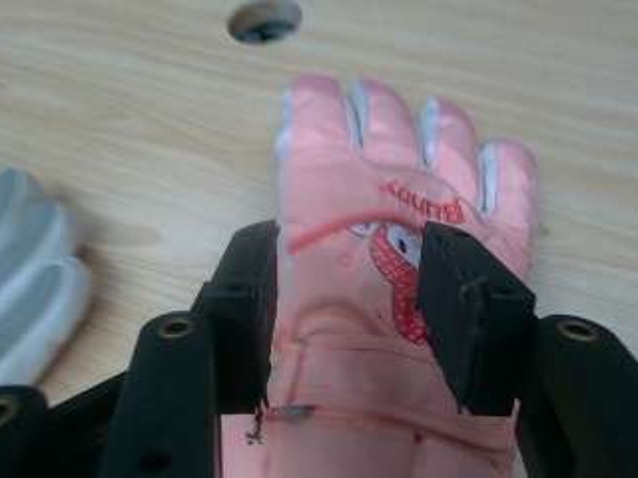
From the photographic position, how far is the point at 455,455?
112mm

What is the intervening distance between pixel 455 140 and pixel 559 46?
0.12m

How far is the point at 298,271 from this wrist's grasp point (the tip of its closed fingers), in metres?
0.03

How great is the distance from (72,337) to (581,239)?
0.725ft

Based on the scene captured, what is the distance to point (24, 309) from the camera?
163 millimetres

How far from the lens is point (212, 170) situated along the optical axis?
222 millimetres

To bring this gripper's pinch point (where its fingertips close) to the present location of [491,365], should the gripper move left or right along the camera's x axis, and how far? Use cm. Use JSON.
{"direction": "right", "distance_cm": 2.4}

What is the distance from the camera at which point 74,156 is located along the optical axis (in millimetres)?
237

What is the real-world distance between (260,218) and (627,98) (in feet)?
0.64

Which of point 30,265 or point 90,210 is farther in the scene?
point 90,210

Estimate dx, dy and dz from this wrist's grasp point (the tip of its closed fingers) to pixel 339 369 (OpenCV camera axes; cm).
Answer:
(0.0, 3.0, 0.8)

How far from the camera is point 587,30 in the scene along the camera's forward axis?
249 millimetres

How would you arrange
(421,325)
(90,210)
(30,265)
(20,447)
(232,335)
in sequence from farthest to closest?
(90,210) > (30,265) > (421,325) > (232,335) > (20,447)

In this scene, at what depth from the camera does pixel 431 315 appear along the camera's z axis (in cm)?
9.6

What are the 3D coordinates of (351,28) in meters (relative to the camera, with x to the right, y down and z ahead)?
(0.020, -0.130, 0.268)

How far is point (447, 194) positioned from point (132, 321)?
0.14 meters

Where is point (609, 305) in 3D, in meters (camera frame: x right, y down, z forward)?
(0.113, 0.026, 0.171)

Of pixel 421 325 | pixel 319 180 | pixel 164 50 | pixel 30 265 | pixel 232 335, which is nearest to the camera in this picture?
pixel 232 335

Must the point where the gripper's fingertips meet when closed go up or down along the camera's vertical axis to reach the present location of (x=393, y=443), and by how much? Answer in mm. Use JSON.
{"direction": "down", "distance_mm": 45}

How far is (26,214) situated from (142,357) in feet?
0.54

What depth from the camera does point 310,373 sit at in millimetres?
122

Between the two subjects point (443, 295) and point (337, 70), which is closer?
point (443, 295)

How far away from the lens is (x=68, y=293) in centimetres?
16.4

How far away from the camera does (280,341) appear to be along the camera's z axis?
0.14 meters

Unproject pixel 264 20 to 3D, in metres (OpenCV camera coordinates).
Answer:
(-0.038, -0.150, 0.295)

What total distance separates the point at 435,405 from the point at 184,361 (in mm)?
78

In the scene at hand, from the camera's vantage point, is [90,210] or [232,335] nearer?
[232,335]
